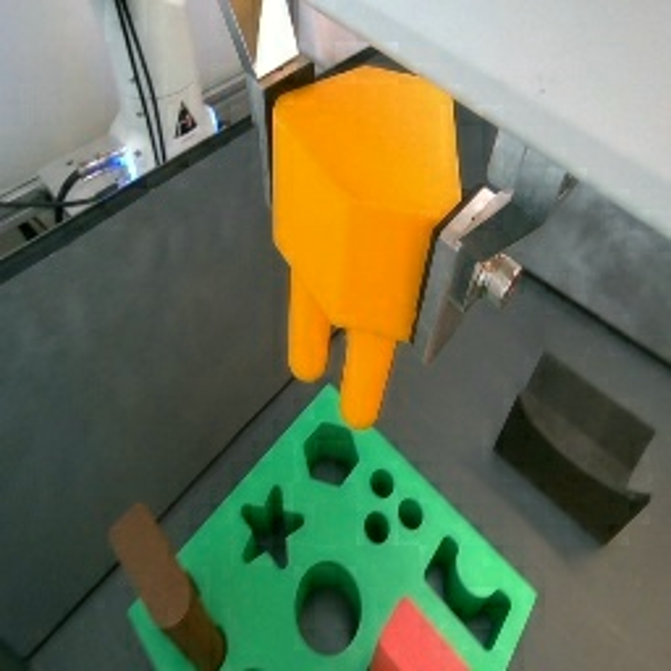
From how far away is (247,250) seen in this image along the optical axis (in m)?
0.46

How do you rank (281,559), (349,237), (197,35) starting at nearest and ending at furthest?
(349,237) < (281,559) < (197,35)

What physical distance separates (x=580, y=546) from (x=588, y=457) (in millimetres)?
77

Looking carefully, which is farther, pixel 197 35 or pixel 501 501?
pixel 197 35

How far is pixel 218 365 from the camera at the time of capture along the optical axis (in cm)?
43.6

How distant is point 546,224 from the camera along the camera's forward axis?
0.57 meters

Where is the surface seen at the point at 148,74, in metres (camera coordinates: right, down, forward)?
(-0.227, -0.250, 0.514)

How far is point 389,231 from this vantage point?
12.1 cm

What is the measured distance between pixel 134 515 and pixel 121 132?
0.49 m

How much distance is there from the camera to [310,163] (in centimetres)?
12.8

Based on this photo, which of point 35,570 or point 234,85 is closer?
point 35,570

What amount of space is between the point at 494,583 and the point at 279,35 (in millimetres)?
332

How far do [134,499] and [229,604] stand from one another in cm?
13.3

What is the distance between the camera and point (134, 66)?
0.51 meters

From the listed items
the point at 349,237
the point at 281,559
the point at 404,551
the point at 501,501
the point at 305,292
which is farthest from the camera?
the point at 501,501

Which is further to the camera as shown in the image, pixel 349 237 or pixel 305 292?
pixel 305 292

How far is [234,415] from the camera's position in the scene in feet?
1.46

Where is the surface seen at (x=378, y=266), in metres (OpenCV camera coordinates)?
(0.016, -0.017, 0.127)

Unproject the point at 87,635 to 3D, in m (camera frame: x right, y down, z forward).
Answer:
(-0.207, 0.193, 0.351)

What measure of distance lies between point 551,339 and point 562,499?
0.18 metres

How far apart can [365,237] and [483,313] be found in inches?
18.61

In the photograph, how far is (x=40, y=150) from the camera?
697 millimetres

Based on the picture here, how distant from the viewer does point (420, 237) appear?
12.1cm
